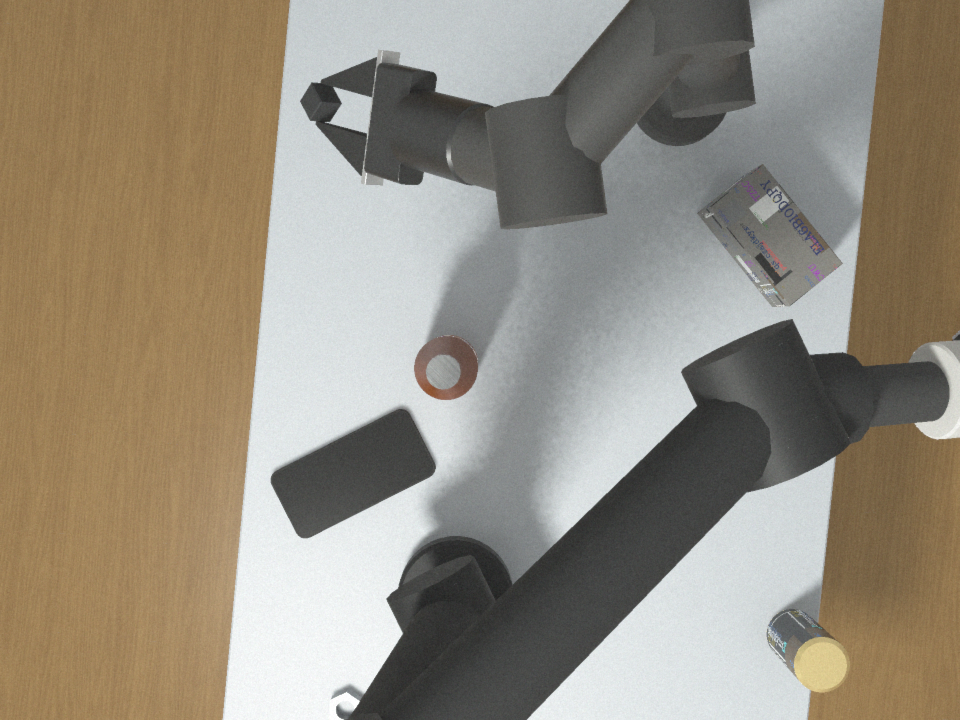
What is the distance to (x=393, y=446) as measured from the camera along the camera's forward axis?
141.3cm

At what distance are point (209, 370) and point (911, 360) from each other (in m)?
1.28

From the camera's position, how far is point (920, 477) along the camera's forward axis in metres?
2.12

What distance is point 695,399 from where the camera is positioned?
3.312 ft

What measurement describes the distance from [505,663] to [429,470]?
0.56m

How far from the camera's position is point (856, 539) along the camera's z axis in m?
2.12

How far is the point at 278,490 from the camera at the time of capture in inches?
55.69

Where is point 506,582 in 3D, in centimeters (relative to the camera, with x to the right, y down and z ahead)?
(2.7, 22.7, 139.0)

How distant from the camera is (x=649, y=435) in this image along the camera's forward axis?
1.42 metres

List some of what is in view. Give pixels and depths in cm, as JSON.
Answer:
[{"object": "can", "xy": [808, 650], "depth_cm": 129.2}, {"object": "box", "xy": [769, 238], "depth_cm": 133.2}]

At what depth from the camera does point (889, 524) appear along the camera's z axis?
2119mm

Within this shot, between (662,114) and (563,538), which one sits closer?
(563,538)

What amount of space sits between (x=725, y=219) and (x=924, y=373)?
34.3cm

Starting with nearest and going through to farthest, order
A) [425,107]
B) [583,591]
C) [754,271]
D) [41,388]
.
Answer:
1. [583,591]
2. [425,107]
3. [754,271]
4. [41,388]

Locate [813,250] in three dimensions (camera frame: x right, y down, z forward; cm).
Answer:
(32.6, -10.7, 133.3)

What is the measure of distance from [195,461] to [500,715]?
133.7cm

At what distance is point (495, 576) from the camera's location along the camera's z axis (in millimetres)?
1390

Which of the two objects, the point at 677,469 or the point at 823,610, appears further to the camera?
the point at 823,610
